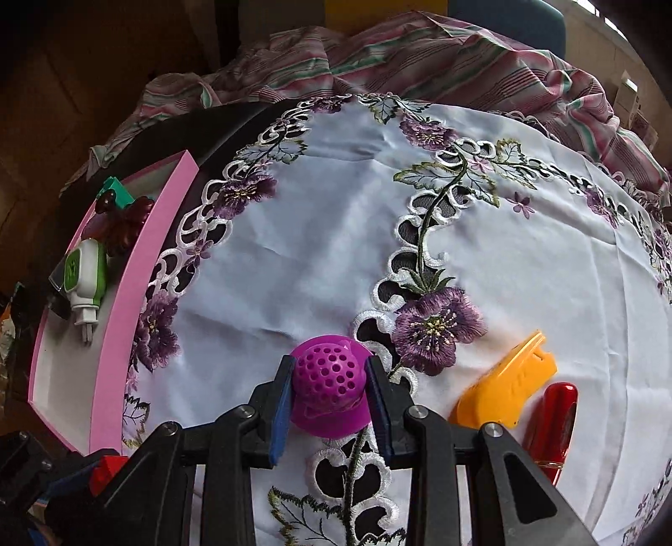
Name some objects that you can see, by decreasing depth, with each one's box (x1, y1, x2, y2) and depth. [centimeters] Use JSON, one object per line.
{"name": "white floral tablecloth", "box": [123, 94, 672, 546], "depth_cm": 16.8}
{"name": "orange plastic whistle", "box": [449, 330, 557, 429], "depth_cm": 9.7}

